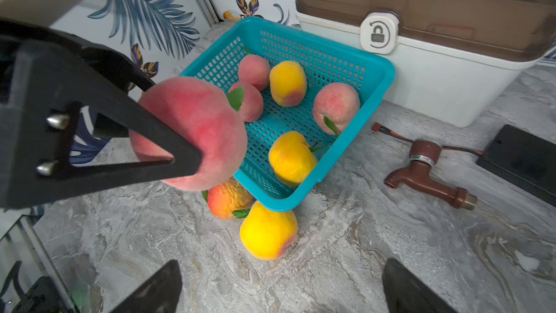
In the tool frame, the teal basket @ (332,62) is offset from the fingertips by 8 cm to the right, 6 cm up and 32 cm forward.
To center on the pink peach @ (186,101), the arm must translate left.
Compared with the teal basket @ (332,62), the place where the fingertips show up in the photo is lower.
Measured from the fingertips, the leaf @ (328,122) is 27 cm away.
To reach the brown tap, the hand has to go right.
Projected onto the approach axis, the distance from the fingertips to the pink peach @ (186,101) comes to 6 cm.
